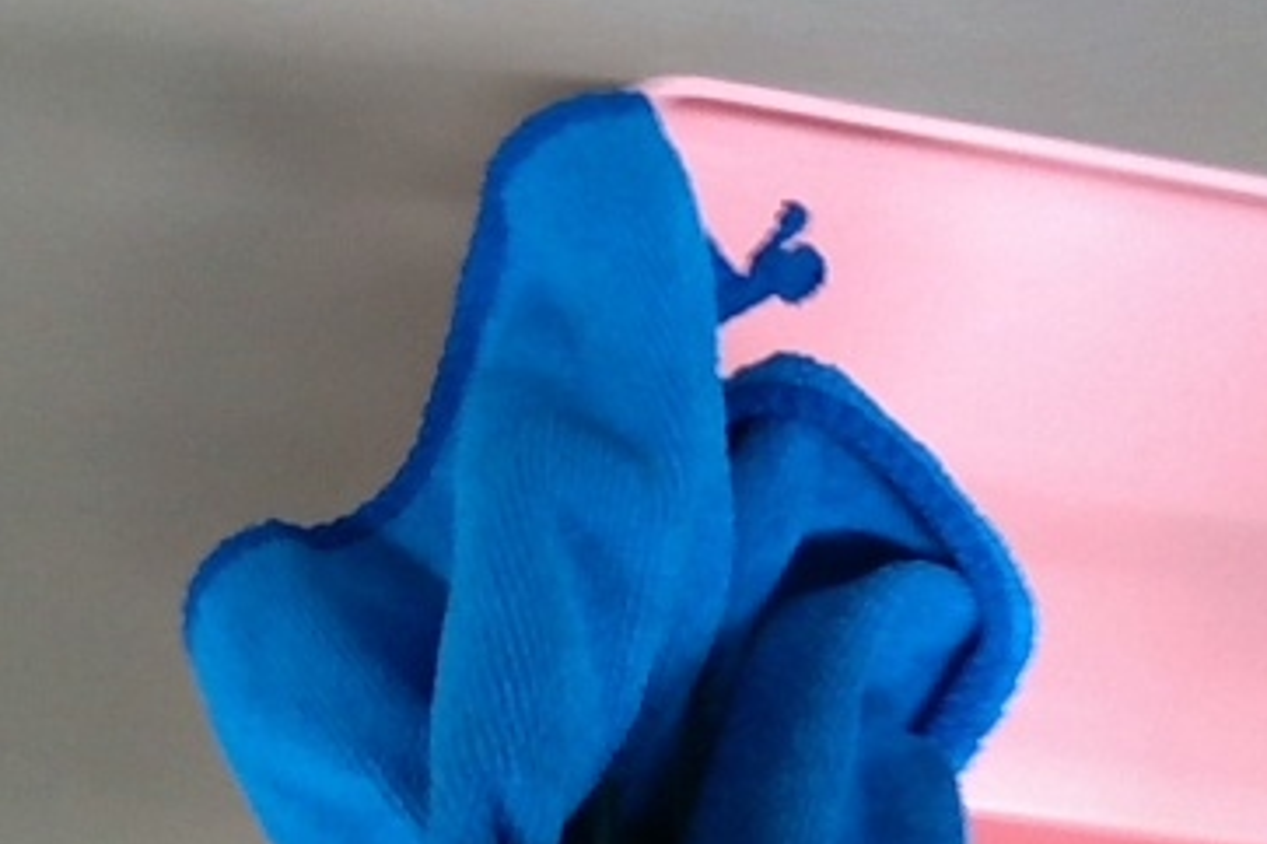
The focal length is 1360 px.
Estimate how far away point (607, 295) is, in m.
0.154
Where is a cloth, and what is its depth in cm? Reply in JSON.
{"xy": [638, 576], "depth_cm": 14.3}
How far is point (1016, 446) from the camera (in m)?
0.412
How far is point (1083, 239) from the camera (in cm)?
39.5
